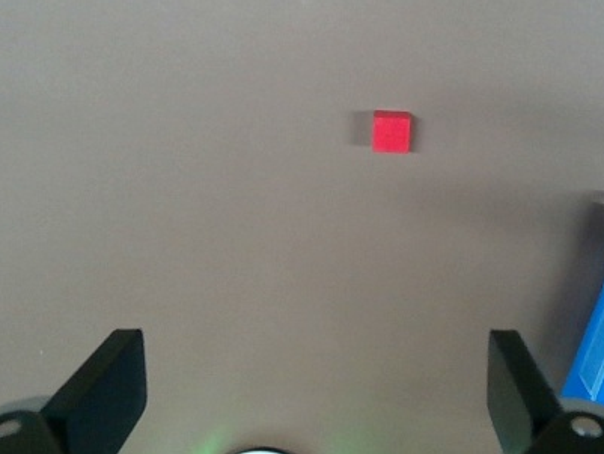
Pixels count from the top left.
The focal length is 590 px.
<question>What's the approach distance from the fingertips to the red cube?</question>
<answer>40.5 cm</answer>
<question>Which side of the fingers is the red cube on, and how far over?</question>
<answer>4.5 cm right</answer>
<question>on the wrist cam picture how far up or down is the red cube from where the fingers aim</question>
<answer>4.8 cm up</answer>
